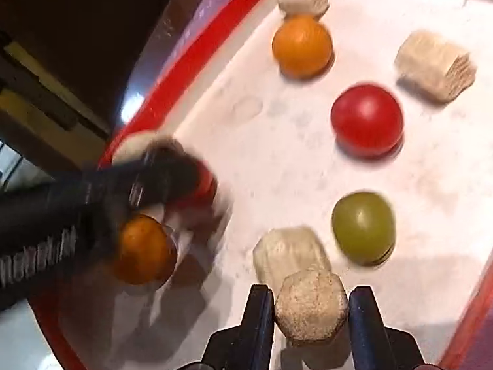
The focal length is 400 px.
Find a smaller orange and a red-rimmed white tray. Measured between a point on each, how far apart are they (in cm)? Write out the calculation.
Smaller orange: pixel (303, 47), depth ≈ 20.2 cm
Red-rimmed white tray: pixel (470, 165), depth ≈ 16.6 cm
Gap in the image plane ≈ 9.8 cm
Depth gap = 20.2 - 16.6 = 3.6 cm
Straight-line distance = √(gap in the image plane² + depth gap²) = √(9.8² + 3.6²) = 10.4 cm
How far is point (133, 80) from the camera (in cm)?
34.9
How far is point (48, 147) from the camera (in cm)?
108.7
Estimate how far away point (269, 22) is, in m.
0.259
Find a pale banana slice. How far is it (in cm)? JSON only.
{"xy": [430, 61], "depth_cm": 16.8}
